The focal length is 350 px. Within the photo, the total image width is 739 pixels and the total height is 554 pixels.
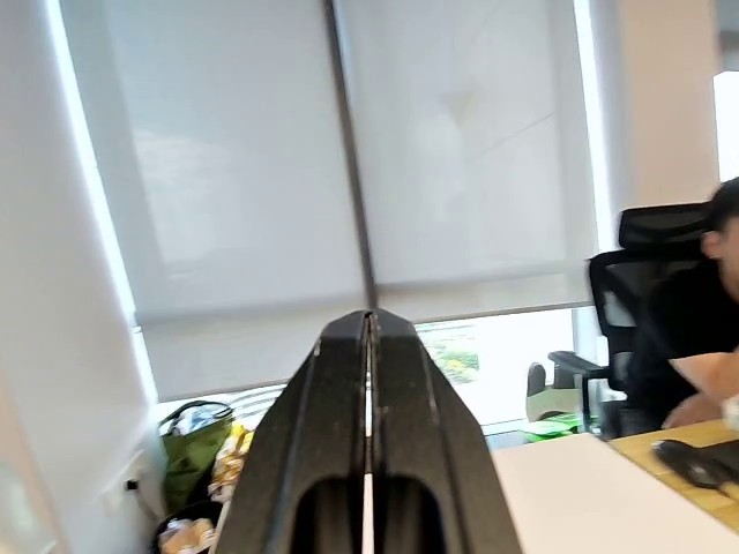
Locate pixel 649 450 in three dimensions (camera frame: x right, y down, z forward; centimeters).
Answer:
(50.1, 27.3, 62.5)

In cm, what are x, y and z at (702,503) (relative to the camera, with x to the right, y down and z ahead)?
(48.5, 30.0, 49.8)

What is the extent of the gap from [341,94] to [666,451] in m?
1.450

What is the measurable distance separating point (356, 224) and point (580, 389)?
3.328ft

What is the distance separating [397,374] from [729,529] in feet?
2.240

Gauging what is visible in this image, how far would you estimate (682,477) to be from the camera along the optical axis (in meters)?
0.552

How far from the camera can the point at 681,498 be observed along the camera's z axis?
50.5cm

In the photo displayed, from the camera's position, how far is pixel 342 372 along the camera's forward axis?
67 millimetres

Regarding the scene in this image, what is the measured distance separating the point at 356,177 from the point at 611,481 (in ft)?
4.141

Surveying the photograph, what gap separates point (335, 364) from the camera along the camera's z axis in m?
0.069

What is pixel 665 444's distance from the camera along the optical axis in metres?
0.599

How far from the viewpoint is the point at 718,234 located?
769 millimetres

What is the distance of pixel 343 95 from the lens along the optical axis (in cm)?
137.1

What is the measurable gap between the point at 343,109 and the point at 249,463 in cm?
153.3

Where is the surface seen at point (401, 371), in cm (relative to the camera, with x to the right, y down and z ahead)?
(0.6, 1.4, 6.7)

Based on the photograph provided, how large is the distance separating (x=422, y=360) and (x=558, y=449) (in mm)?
725

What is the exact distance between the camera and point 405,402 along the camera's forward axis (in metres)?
0.062

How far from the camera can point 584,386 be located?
45.41 inches
